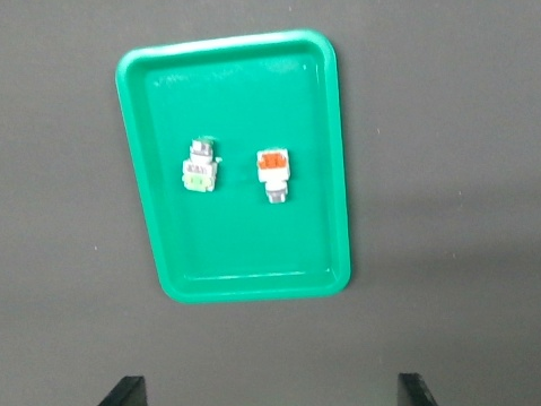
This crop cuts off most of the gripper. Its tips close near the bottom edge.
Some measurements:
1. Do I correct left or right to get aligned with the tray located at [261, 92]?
Left.
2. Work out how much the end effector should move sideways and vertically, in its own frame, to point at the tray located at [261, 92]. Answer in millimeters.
Left 40mm and up 210mm.
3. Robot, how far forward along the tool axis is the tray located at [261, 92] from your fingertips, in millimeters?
Approximately 396mm.
